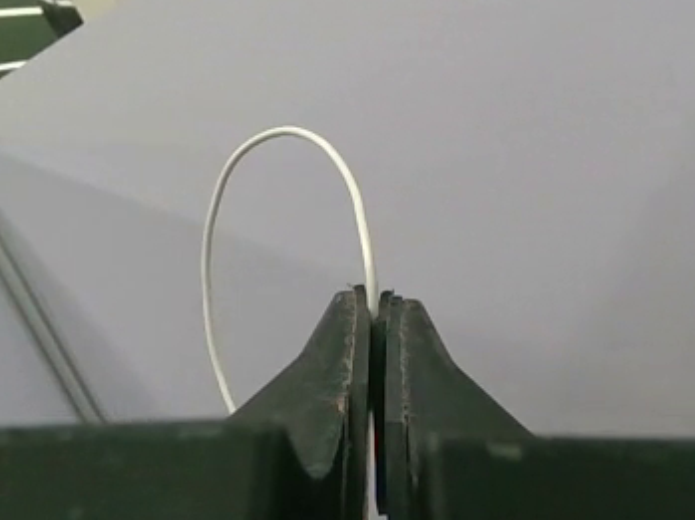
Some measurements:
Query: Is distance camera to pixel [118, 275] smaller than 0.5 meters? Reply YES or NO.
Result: NO.
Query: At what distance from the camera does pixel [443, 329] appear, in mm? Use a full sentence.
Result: The distance from the camera to pixel [443, 329] is 835 millimeters.
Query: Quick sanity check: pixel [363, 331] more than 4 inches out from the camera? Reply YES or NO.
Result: YES.
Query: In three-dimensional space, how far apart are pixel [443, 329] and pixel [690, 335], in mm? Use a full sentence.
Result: The distance separating pixel [443, 329] and pixel [690, 335] is roughly 249 millimeters.
